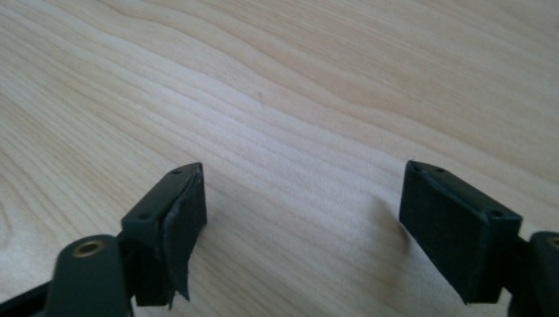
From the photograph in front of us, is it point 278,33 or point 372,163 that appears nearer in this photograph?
point 372,163

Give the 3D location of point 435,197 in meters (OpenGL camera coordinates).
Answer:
(0.041, -0.010, -0.074)

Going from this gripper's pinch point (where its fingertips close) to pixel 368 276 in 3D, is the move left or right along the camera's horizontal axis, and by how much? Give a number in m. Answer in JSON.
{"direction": "right", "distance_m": 0.022}

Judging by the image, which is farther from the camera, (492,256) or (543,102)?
(543,102)

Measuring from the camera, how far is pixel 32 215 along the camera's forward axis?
10.5 cm

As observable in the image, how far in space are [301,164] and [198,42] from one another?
0.283 ft

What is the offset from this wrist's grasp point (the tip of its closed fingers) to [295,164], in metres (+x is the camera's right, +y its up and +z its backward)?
(-0.002, 0.004, -0.004)

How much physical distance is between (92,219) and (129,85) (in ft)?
0.211

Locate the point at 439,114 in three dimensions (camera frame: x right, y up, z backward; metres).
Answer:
(0.073, 0.020, -0.130)

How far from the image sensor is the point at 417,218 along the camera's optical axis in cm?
8.2

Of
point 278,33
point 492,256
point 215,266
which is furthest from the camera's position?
point 278,33

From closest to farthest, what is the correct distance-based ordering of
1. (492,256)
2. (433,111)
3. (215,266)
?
(492,256), (215,266), (433,111)

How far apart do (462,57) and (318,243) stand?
0.406 feet

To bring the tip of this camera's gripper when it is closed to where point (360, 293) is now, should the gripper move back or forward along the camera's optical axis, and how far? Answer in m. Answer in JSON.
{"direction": "back", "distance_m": 0.017}

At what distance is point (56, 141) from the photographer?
119 millimetres

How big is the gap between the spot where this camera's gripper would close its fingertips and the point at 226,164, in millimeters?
31

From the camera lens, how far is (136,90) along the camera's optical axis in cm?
13.3

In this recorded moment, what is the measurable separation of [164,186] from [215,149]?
4.6 cm

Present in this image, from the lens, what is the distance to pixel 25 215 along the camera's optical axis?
0.344ft

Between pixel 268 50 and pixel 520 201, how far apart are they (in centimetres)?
12.8

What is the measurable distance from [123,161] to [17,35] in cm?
10.3

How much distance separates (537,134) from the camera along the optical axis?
0.126 metres

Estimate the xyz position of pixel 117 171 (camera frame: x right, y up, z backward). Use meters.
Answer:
(-0.064, -0.005, -0.114)

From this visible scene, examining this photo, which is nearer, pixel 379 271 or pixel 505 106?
pixel 379 271

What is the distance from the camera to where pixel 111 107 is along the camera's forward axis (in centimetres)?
12.8

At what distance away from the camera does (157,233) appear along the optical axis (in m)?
0.060

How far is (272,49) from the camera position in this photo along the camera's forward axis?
0.147m
